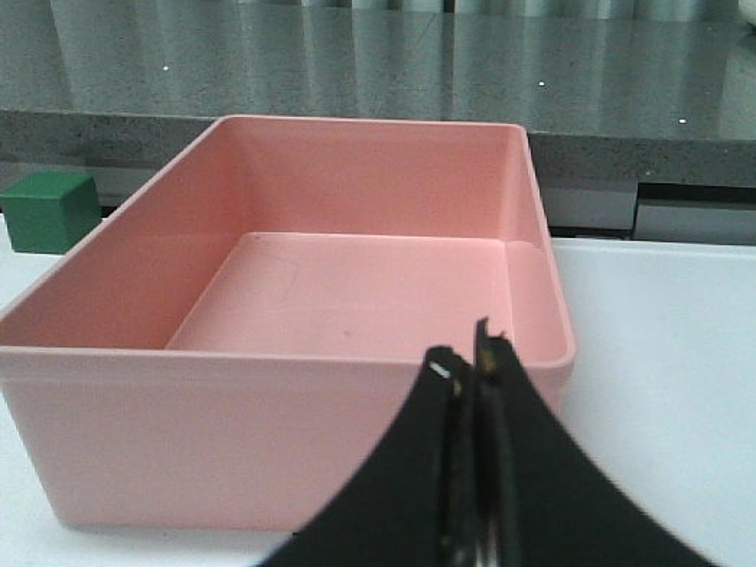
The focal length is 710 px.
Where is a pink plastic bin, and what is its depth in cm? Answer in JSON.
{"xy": [212, 358], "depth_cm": 27.6}
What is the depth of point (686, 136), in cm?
57.6
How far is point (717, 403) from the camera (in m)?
0.415
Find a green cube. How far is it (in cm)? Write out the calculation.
Location: (49, 207)
Opposite edges: (50, 172), (50, 253)
Size in pixels = 253 - 172 = 81 px
Real size: about 6.5 cm
Distance = focal length * real size / size in pixels = 710 * 6.5 / 81 = 57.0 cm
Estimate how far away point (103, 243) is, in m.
0.375
